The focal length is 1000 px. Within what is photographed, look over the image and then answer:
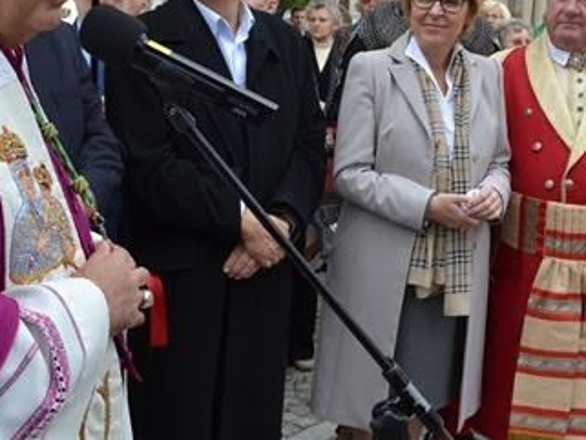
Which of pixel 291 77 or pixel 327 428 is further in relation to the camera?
pixel 327 428

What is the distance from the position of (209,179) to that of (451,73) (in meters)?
1.04

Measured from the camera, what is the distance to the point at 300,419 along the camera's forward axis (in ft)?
16.2

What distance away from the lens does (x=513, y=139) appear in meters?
3.67

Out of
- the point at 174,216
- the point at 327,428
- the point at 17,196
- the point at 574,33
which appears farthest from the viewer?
the point at 327,428

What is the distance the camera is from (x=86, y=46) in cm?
203

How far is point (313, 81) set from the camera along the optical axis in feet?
11.2

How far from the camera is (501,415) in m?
3.71

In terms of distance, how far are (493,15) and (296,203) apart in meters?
5.05

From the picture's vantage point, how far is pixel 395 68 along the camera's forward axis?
3462mm

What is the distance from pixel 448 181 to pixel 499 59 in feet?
2.14

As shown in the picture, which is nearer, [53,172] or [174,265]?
[53,172]

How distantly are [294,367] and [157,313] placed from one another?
3416mm

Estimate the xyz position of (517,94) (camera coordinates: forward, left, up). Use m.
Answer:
(3.69, -0.84, 0.47)

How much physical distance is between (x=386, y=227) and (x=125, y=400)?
160 cm

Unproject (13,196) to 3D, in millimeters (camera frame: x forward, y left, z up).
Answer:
(1623, 447, 39)

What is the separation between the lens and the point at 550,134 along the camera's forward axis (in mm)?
3598

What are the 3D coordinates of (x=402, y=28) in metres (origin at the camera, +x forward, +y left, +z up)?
(5.00, -0.55, 0.97)

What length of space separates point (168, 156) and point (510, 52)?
152cm

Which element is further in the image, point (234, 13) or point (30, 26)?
point (234, 13)

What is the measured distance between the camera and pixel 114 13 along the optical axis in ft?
6.48

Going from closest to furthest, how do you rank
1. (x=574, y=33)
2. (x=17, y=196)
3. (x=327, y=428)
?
(x=17, y=196) → (x=574, y=33) → (x=327, y=428)

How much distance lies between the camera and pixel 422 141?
3433mm
